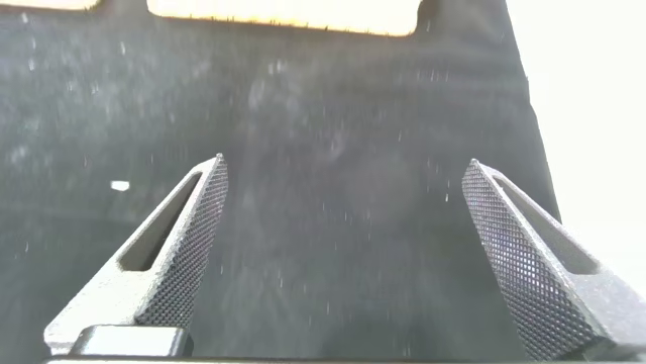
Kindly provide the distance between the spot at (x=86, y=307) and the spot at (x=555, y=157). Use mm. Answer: 464 mm
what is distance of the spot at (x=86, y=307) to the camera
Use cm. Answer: 7.1 cm
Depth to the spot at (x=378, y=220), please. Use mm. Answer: 355 mm
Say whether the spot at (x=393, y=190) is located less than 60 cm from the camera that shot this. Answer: yes
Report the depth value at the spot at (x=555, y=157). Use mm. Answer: 389 mm
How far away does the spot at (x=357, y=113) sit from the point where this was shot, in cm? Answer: 41.2 cm
